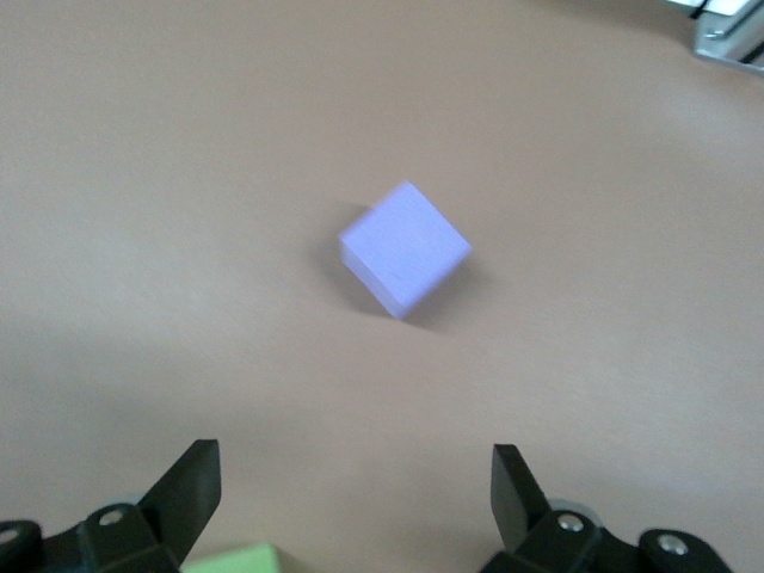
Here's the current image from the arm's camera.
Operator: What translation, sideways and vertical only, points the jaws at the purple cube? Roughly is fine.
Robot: 0.02 meters right and 0.08 meters up.
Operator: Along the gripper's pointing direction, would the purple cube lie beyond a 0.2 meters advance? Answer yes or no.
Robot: No.
